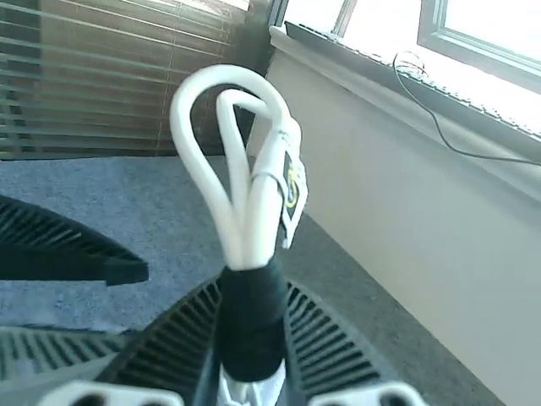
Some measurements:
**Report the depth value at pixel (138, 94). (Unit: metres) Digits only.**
0.706

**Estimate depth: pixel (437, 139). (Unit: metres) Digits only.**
0.477

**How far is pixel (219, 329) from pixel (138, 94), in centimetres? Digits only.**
69.7

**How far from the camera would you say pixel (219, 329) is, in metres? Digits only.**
0.097

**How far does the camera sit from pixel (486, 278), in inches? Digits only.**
18.9

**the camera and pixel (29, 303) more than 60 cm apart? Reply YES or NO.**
NO

